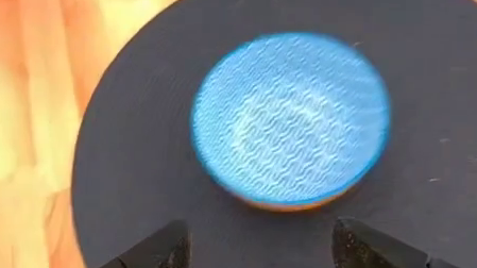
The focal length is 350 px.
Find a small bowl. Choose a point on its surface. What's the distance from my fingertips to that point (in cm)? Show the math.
Where the fingertips would meet: at (266, 226), depth ≈ 10.9 cm
Small bowl: at (291, 111), depth ≈ 22.1 cm
Forward = object depth - fingertip depth = 22.1 - 10.9 = 11.2 cm
Right of the fingertips ≈ 2.7 cm
Down from the fingertips ≈ -5.5 cm
Total distance = sqrt(forward^2 + right^2 + down^2) = sqrt(11.2^2 + 2.7^2 + (-5.5)^2) = 12.8 cm
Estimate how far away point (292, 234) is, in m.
0.241
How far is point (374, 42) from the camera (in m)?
0.288
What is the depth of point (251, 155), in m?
0.212
